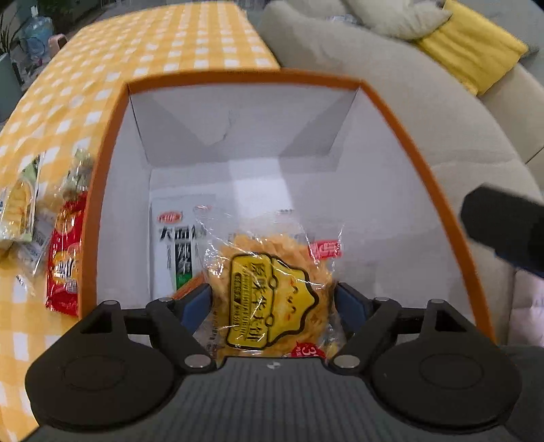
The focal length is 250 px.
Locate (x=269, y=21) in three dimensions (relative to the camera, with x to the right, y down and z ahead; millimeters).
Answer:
(-19, -826, 774)

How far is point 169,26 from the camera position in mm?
453

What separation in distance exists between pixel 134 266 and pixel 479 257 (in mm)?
434

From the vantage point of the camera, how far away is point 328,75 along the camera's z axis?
19.2 centimetres

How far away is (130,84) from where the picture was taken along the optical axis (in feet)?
0.491

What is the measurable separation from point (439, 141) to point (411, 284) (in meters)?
0.366

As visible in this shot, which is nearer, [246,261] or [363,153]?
[246,261]

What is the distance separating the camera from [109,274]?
112 mm

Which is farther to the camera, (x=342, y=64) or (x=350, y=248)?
(x=342, y=64)

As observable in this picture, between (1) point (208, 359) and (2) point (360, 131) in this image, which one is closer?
(1) point (208, 359)

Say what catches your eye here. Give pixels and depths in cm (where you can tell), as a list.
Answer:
- red snack packet (65,262): 16.0 cm
- clear-wrapped yellow crisp snack packet (272,292)

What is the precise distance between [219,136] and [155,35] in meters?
0.469

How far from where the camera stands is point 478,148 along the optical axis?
1.362ft

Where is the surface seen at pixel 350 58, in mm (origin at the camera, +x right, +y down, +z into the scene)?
(191, -420, 510)

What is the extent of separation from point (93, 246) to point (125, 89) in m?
0.125

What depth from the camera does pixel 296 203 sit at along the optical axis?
0.256m

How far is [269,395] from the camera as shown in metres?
0.048

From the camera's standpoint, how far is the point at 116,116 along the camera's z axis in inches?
5.26
